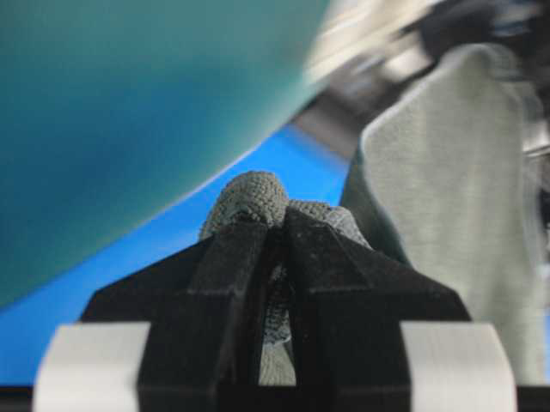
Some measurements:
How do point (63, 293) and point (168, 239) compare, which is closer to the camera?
Point (63, 293) sits closer.

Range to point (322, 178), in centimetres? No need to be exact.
Estimated at 75 cm.

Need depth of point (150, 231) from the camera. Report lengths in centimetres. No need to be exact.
Looks like 59 cm.

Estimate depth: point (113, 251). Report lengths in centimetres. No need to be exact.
Around 55 cm.

